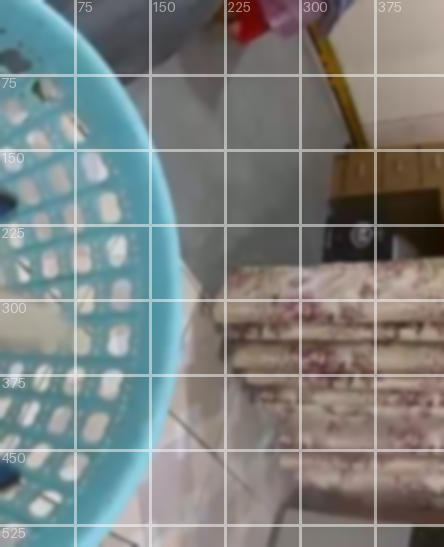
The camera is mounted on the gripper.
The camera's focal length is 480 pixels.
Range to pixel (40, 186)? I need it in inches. 9.9
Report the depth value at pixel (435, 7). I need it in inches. 85.1
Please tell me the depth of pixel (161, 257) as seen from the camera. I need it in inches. 9.5
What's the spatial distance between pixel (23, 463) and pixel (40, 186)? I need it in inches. 5.9
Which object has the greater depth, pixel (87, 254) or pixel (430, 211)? pixel (430, 211)
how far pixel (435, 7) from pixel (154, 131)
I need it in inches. 81.2
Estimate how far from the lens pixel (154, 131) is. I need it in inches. 43.7
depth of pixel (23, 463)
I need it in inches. 8.3
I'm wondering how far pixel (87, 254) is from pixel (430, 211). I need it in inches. 85.3
